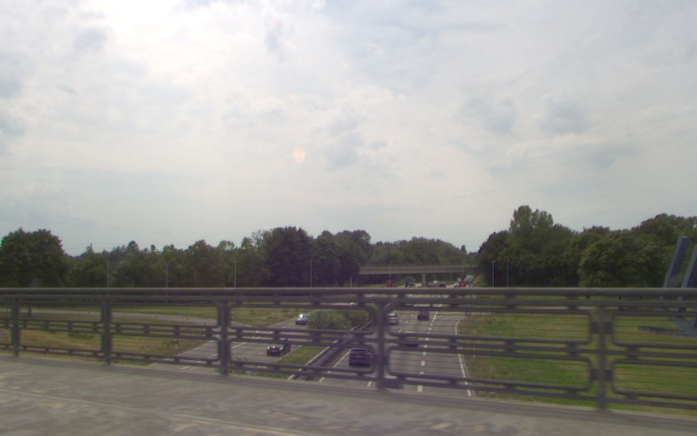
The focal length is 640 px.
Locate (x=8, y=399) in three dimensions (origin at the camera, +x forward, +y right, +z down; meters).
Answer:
(6.69, -3.68, 1.88)

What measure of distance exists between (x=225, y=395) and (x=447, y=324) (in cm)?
250

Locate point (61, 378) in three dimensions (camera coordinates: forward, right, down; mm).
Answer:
(7930, -3655, 1959)

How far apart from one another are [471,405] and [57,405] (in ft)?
118

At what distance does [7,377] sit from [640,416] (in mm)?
37805

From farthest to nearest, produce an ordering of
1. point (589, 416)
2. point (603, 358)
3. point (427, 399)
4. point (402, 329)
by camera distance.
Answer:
point (427, 399)
point (589, 416)
point (402, 329)
point (603, 358)

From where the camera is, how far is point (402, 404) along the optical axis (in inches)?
1534

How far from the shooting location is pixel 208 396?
676 centimetres

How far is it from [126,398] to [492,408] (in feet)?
113

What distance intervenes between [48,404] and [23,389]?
1.03m

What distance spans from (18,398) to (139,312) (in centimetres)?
212

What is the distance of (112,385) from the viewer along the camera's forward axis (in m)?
7.42

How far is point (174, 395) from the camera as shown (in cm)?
675

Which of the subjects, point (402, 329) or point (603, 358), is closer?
point (603, 358)

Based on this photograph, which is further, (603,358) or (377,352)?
(377,352)

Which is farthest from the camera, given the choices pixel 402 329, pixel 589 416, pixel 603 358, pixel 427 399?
pixel 427 399

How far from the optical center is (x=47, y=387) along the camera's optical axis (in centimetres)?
731

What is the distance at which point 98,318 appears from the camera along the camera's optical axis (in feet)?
29.5

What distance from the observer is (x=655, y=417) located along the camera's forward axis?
3733 cm

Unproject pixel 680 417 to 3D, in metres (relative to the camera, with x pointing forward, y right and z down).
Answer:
(37.66, 19.53, 11.32)

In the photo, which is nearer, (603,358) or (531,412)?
(603,358)

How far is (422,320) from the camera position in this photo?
6.49 metres

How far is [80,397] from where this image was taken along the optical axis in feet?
22.2
